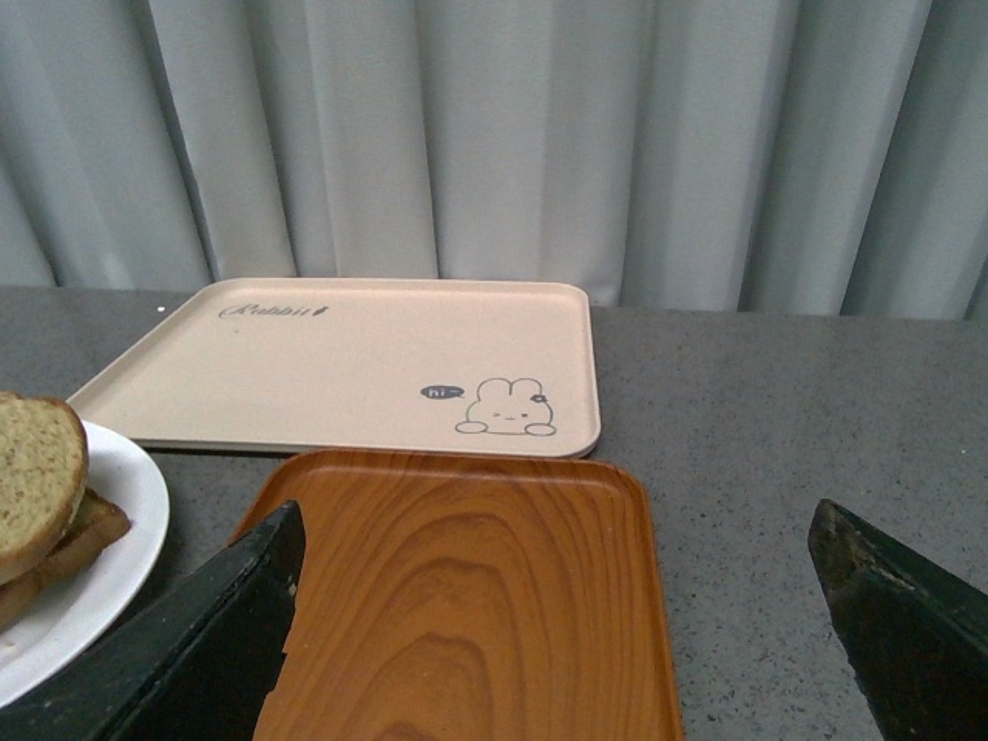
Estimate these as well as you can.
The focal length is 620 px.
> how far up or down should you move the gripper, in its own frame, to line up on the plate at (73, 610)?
Down: 6.6 inches
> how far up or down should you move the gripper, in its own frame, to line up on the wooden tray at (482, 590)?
Down: 7.1 inches
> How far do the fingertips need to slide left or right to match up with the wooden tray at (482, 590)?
Left: 0.6 inches
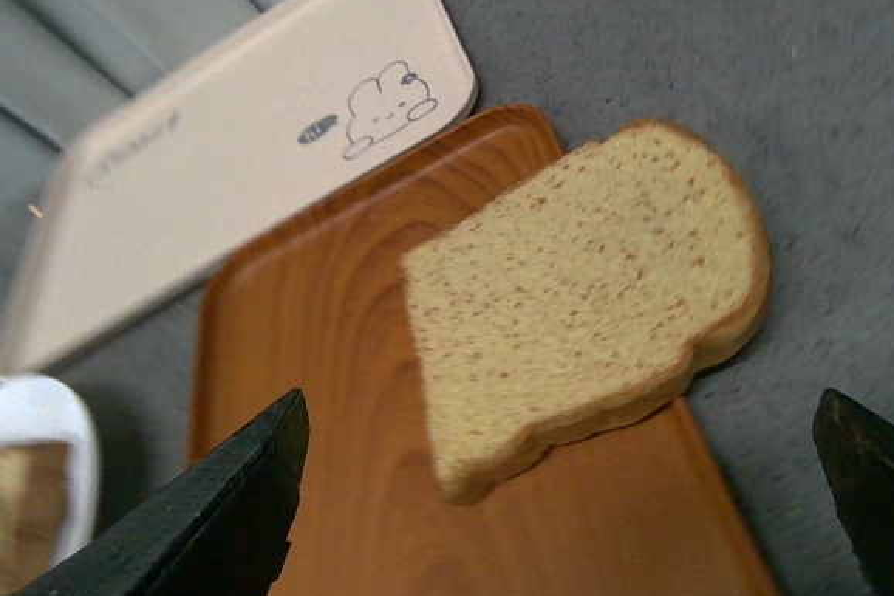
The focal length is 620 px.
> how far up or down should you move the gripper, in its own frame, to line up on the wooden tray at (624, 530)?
Down: 4.4 inches
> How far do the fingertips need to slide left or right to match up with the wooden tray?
Right: 1.4 inches
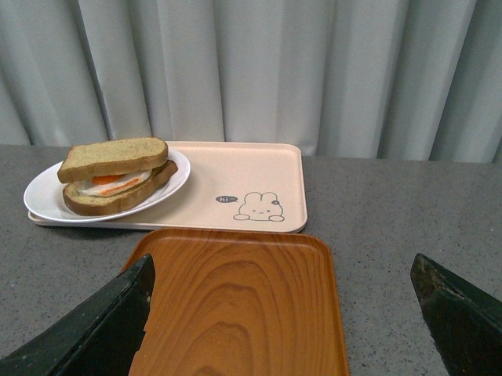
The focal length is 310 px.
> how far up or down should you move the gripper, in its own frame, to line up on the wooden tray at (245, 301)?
Down: 7.2 inches
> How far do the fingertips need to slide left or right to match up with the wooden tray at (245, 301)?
Left: 0.6 inches
